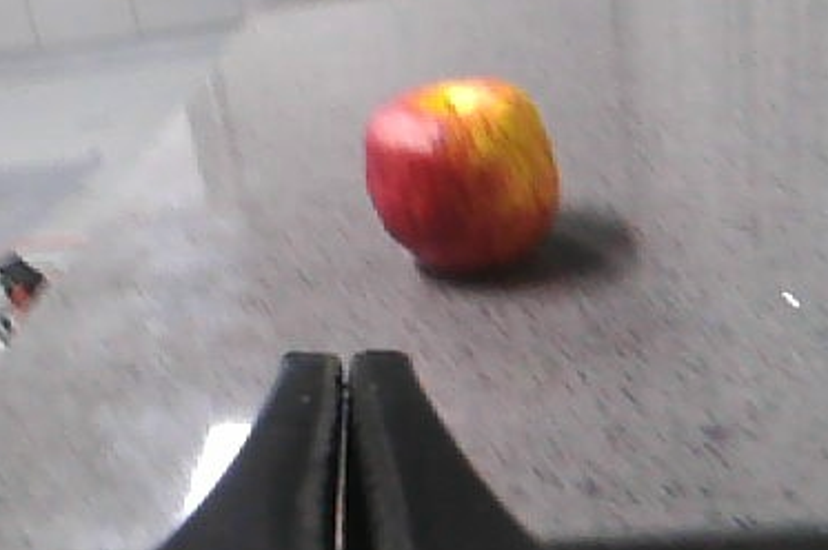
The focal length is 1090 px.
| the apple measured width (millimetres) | 67 |
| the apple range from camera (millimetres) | 377 |
